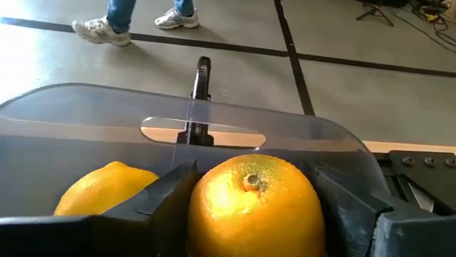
[request] Where in the image can you see an orange fruit?
[reply] (251, 193)
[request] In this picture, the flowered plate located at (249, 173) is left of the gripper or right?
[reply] The camera can't see the flowered plate from here.
[request] Find a yellow fruit. Give the pixel, then the depth in centimeters.
[reply] (107, 189), 9.8 centimetres
